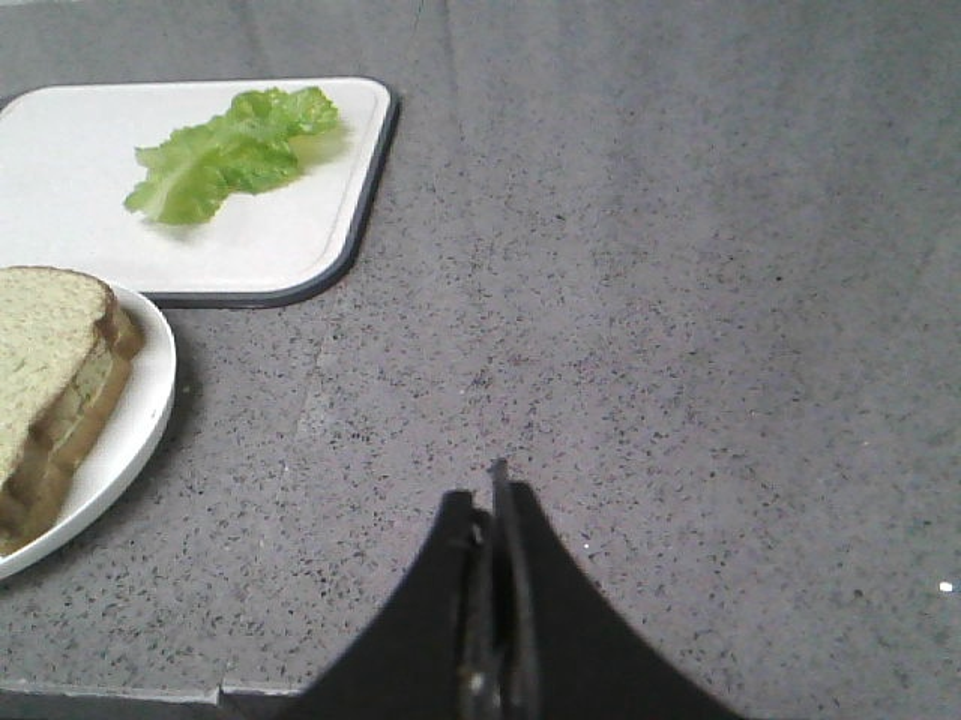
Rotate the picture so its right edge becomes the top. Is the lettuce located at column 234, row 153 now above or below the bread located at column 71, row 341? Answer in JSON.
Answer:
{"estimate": "above"}
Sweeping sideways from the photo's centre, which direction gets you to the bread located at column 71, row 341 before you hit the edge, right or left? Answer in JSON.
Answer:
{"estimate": "left"}
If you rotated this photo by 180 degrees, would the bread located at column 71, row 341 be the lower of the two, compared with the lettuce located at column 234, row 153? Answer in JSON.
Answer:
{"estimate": "no"}
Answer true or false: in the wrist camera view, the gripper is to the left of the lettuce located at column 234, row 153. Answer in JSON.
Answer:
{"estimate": "false"}
